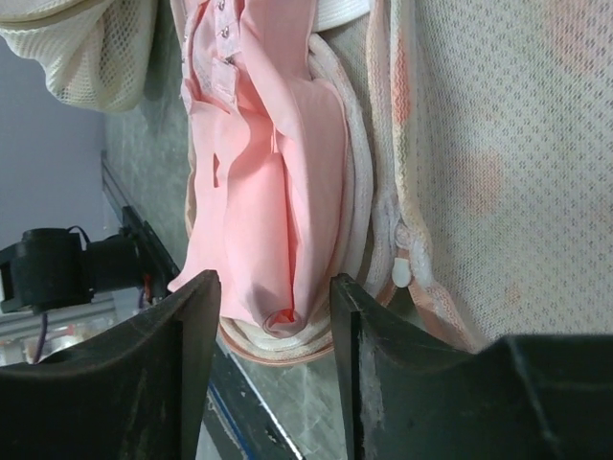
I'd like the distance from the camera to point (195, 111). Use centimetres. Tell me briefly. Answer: Somewhere near 20.1 centimeters.
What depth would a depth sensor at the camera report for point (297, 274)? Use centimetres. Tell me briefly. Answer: The camera is 13.9 centimeters from point (297, 274).
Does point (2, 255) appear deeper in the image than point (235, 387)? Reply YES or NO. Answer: YES.
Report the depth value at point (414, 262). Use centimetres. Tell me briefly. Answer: 13.6 centimeters or so.
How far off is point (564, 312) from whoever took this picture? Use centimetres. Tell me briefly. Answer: 11.7 centimeters or so.
